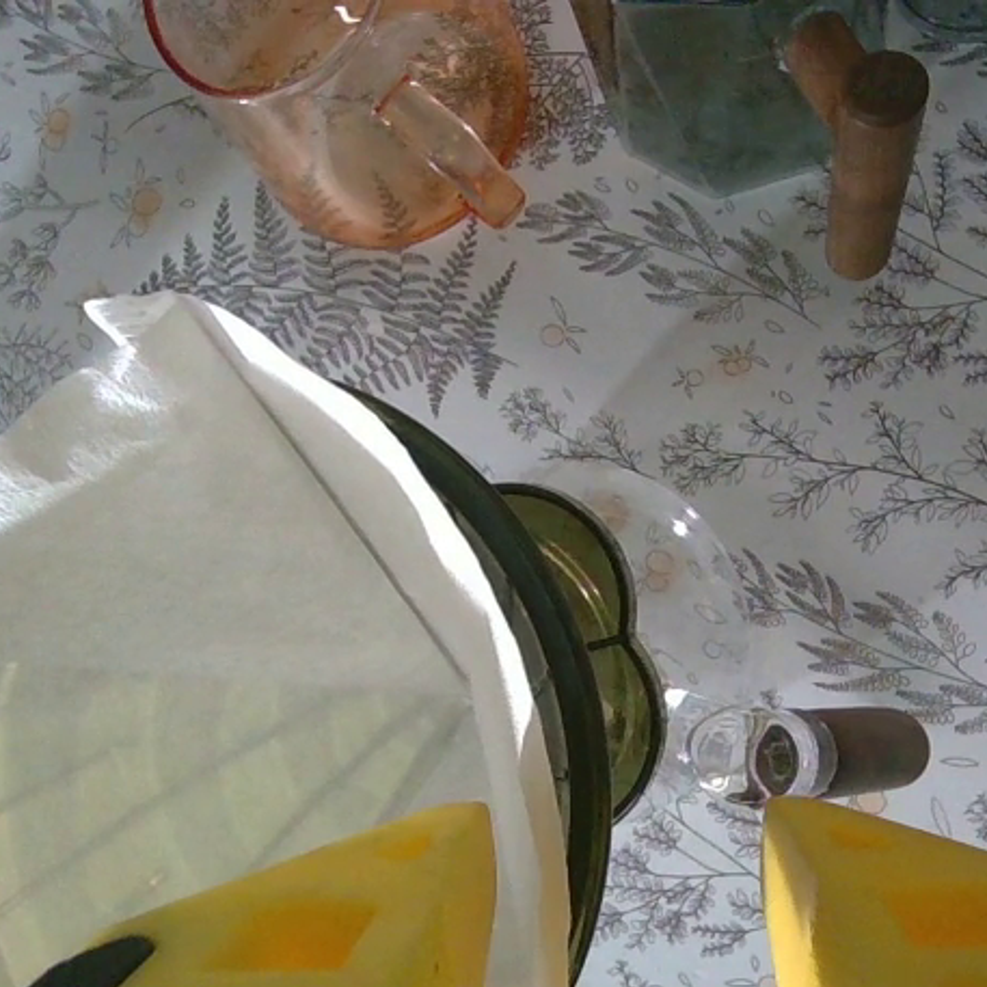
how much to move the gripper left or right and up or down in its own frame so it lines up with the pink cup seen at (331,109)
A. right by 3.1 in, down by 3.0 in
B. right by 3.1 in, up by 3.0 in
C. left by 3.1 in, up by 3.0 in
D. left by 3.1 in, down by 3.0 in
C. left by 3.1 in, up by 3.0 in

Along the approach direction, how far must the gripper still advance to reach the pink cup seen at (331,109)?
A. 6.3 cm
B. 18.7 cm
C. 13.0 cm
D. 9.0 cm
B. 18.7 cm

